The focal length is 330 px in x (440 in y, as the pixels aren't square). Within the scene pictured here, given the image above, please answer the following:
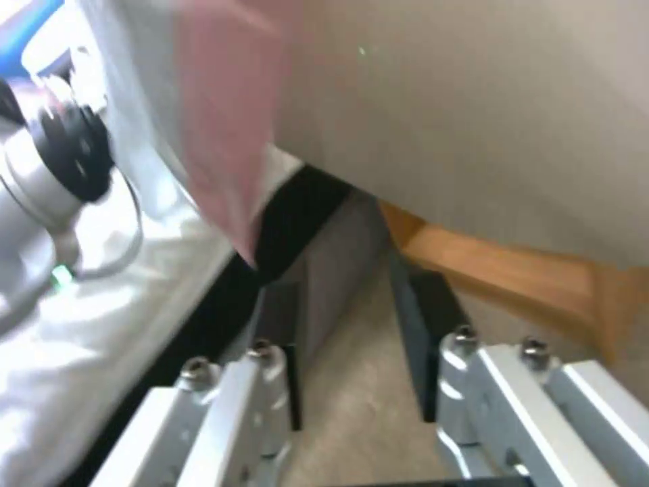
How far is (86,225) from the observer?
0.458m

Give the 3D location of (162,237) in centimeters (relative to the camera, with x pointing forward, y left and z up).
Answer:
(49.9, 24.8, 1.1)

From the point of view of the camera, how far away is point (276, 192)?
617 mm

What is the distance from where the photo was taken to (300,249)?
664 mm

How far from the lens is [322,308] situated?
0.722 metres

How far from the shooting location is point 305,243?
666 mm

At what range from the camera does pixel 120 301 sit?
477 mm

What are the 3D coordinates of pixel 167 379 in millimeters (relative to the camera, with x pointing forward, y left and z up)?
(545, 263, -165)

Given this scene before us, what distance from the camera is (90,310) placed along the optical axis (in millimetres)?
457

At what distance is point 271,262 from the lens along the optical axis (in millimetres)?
627

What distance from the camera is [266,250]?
616 millimetres
